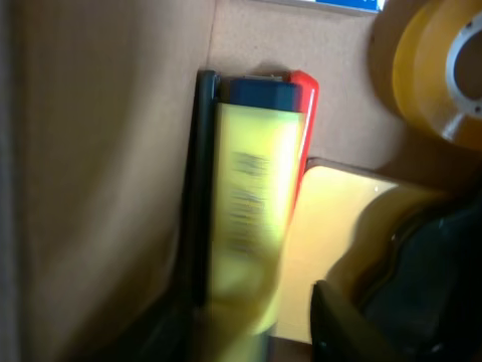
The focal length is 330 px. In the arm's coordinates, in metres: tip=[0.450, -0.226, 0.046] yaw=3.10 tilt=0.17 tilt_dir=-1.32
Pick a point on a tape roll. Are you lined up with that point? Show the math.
Tape roll: pixel (425, 30)
Where the gripper would land: (245, 296)
Error right in the picture ≈ 0.059 m
Error up in the picture ≈ 0.079 m
Picture right, in the arm's axes = (cos(yaw), sin(yaw)) = (cos(3.10), sin(3.10)) = (-0.999, 0.042)
Picture up, in the arm's axes = (-sin(yaw), cos(yaw)) = (-0.042, -0.999)
Move = error right × picture right + error up × picture up = 0.059 × (-0.999, 0.042) + 0.079 × (-0.042, -0.999) = (-0.062, -0.076) m
Target = tip + move = (0.450, -0.226) + (-0.062, -0.076) = (0.388, -0.302) m
Length of the move = √((-0.062)² + (-0.076)²) = 0.098 m
Lined up (within 0.02 m)? 0.098 ≥ 0.02, so no
